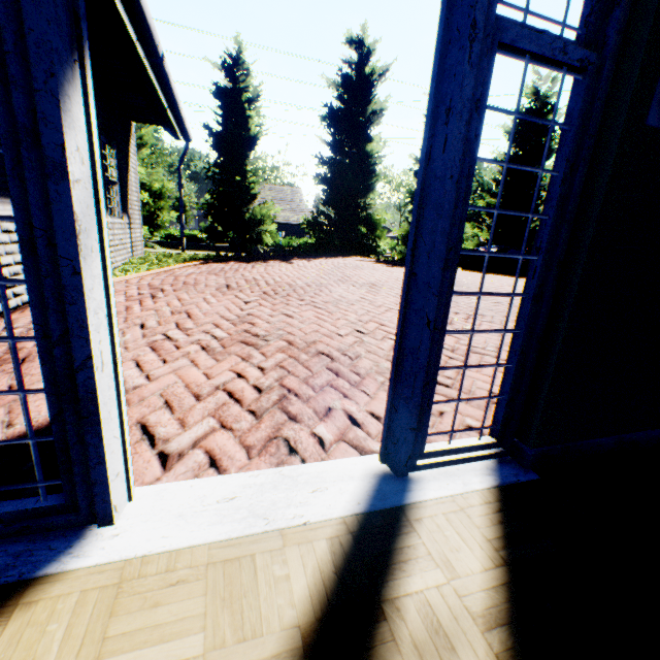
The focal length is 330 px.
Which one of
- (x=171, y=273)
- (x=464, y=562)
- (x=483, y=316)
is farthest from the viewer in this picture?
(x=171, y=273)

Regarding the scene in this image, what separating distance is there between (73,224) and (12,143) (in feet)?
0.75

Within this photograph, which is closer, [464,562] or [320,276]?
[464,562]

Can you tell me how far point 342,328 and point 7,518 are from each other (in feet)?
10.8

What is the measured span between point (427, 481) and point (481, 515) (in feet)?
0.81

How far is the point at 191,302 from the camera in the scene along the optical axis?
15.7ft

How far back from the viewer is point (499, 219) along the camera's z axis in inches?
800

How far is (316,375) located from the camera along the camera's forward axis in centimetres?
277

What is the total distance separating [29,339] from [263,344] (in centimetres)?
214

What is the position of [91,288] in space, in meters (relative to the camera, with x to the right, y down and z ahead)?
(-0.71, -0.12, 0.98)

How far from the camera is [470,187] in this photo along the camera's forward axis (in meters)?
1.26

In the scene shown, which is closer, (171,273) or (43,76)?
(43,76)

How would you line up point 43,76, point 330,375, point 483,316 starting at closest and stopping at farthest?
point 43,76, point 330,375, point 483,316

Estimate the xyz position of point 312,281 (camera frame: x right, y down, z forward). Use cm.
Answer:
(-36, -105, 706)

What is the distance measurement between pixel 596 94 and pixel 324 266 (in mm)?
8159

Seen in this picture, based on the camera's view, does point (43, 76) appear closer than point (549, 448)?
Yes

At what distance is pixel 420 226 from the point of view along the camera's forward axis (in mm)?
1303

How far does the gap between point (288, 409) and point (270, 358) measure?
90 centimetres

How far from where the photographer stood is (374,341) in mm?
3697

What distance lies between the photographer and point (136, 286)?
5.62m

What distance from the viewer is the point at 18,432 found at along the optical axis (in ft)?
5.95

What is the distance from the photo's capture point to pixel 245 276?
7086mm

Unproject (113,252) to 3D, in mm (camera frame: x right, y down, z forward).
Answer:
(-4611, -1662, 7043)
